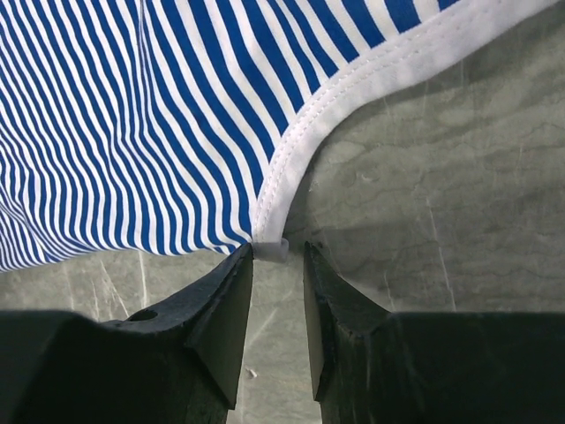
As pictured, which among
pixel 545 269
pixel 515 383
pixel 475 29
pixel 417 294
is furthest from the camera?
pixel 417 294

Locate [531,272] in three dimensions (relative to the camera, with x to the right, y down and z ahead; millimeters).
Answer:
(81, 21, 114)

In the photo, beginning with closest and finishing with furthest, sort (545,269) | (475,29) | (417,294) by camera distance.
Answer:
(475,29) → (545,269) → (417,294)

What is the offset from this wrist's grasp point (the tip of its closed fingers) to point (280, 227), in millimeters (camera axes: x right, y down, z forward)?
(1, -11, -7)

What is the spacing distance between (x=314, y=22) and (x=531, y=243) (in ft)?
0.32

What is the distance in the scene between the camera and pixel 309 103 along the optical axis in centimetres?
11.9

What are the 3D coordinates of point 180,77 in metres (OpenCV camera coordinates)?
(-0.044, -0.053, 0.139)

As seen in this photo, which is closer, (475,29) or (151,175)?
(475,29)

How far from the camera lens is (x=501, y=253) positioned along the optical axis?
11.6cm

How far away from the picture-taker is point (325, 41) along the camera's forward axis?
108mm

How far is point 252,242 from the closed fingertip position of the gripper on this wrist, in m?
0.01

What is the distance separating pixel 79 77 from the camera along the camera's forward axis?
174 millimetres

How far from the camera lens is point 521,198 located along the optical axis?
10.8 cm

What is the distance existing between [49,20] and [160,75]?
7.8 centimetres

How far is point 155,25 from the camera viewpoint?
0.13m

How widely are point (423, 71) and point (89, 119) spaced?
0.17 meters

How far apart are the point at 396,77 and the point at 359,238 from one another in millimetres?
63

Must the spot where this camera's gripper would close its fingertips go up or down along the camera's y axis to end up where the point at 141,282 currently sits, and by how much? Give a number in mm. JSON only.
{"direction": "down", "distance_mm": 26}

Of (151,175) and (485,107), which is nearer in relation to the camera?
(485,107)

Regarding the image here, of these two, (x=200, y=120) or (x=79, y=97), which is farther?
(x=79, y=97)

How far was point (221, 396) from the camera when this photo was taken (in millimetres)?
84

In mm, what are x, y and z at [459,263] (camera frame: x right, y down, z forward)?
(61, 19, 124)

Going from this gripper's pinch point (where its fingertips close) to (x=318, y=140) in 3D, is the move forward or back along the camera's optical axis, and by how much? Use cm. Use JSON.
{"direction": "back", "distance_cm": 2.6}

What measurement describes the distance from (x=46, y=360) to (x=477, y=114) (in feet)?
0.38

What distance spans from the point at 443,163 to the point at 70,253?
23.4 centimetres

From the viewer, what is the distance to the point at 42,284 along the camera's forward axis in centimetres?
27.9

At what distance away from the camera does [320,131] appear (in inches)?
4.76
